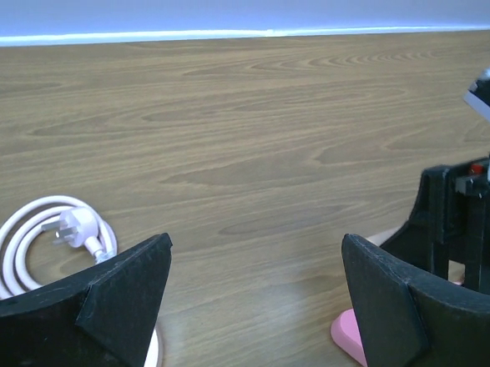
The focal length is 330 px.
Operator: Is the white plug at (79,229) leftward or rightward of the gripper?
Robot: Hmm, left.
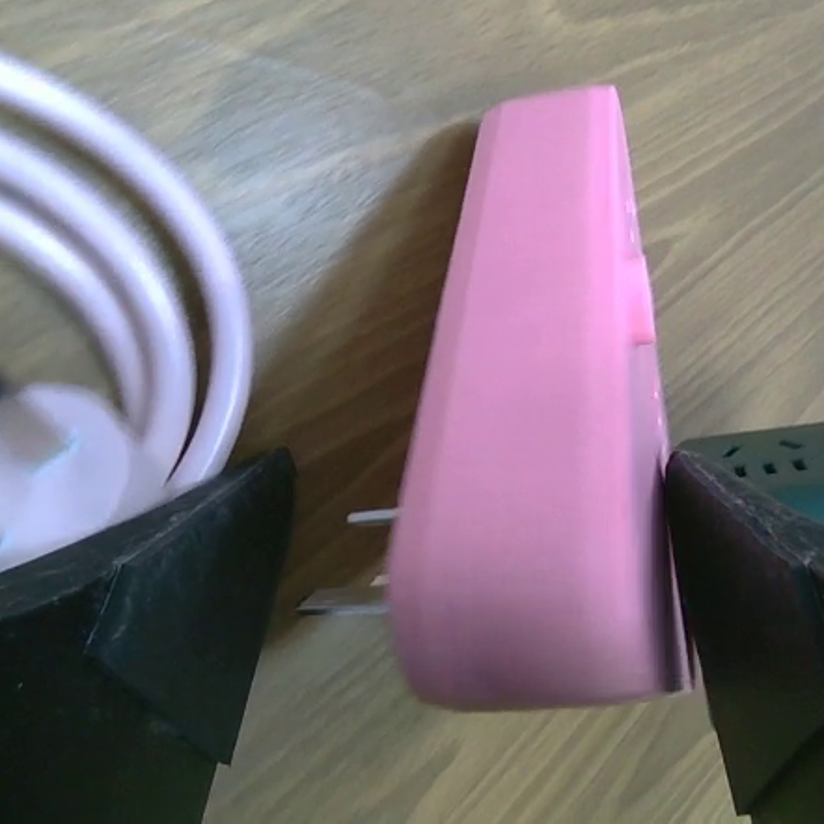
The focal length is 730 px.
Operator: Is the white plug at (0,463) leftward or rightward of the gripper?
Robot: Hmm, left.
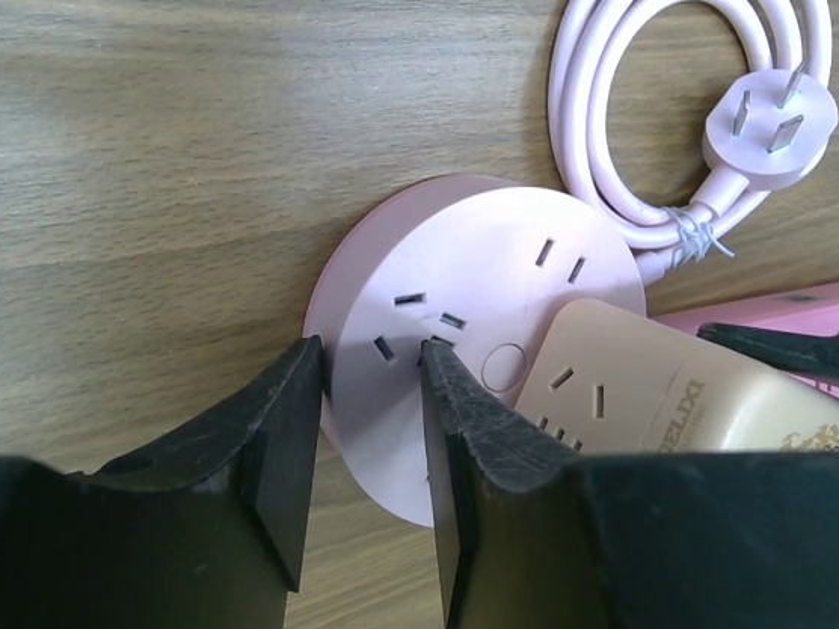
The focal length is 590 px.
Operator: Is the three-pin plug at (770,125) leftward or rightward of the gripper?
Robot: Hmm, right.
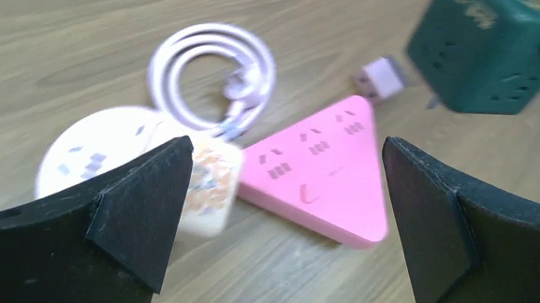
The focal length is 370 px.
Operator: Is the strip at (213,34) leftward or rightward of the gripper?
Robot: Hmm, left.
